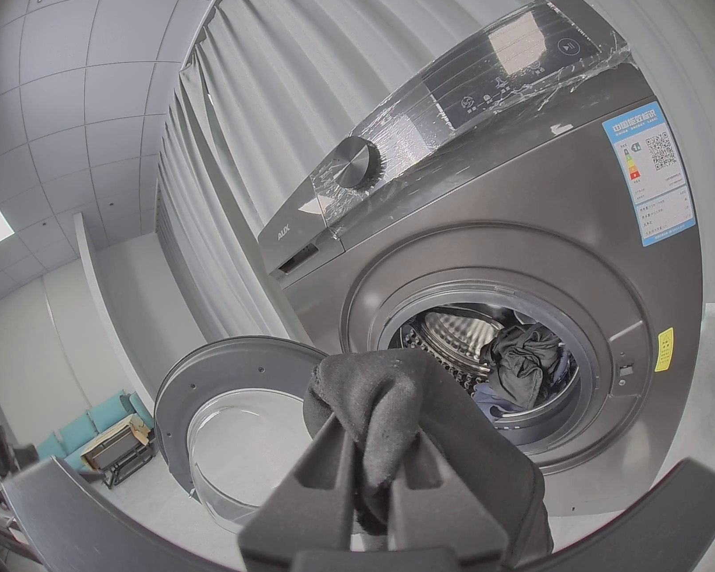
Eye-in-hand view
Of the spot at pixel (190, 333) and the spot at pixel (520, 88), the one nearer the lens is the spot at pixel (520, 88).
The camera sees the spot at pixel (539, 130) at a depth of 0.132 m.
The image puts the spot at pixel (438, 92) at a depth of 0.165 m.
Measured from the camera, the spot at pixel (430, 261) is 0.257 m away.
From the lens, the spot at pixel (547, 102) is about 0.116 m away.
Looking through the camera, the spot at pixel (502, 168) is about 0.165 m away.
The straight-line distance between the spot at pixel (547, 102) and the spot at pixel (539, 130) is 0.025 m.
